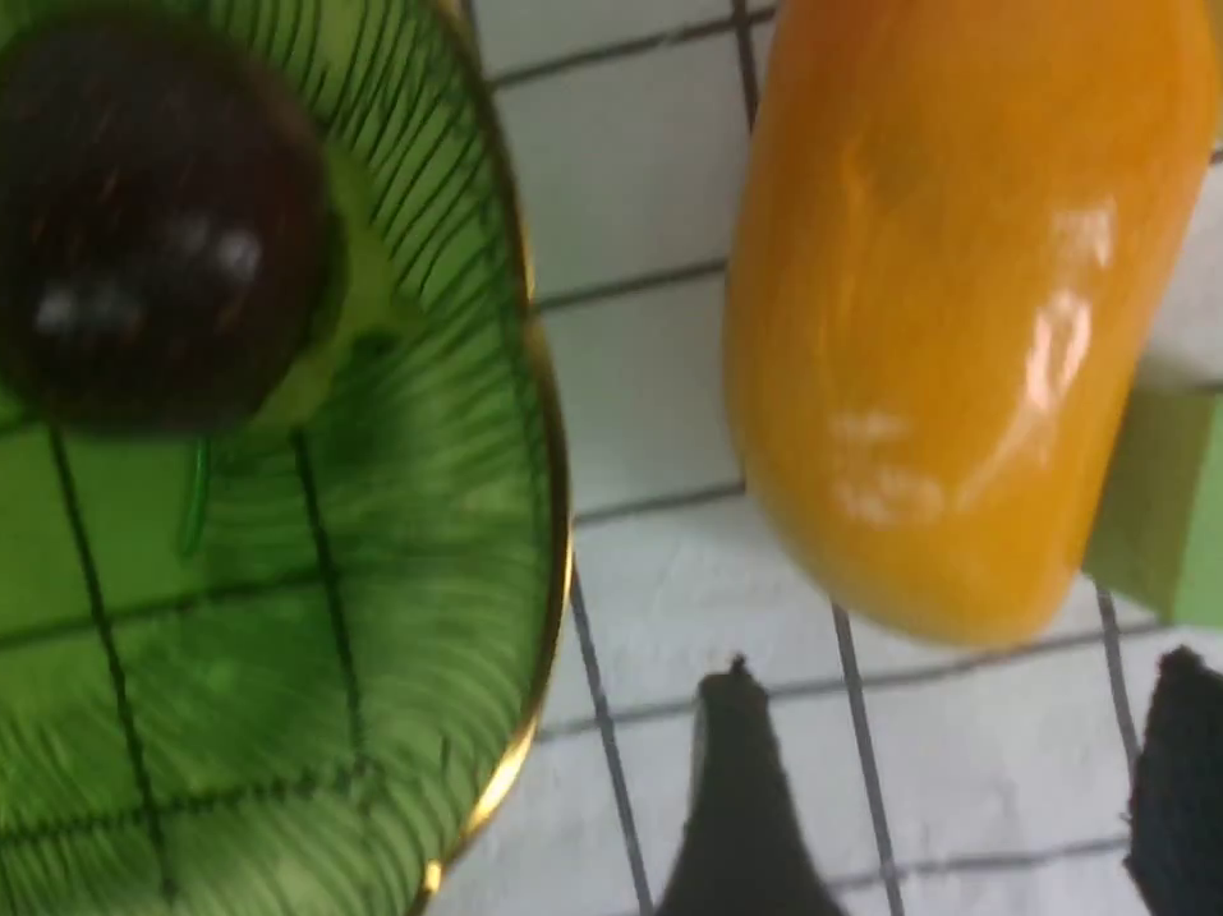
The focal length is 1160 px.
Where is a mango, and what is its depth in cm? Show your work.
Location: (965, 307)
Edges: (733, 257), (1148, 337)
Span in the image = √((1148 − 733)² + (337 − 257)²) = 423 px
Real span ≈ 6.3 cm
Distance from the camera = focal length × real span ÷ span in the image = 1160 × 6.3 ÷ 423 = 17.3 cm
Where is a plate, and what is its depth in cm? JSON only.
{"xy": [556, 551], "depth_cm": 19.3}
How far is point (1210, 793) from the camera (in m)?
0.095
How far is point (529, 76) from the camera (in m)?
0.224
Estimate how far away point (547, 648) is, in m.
0.195
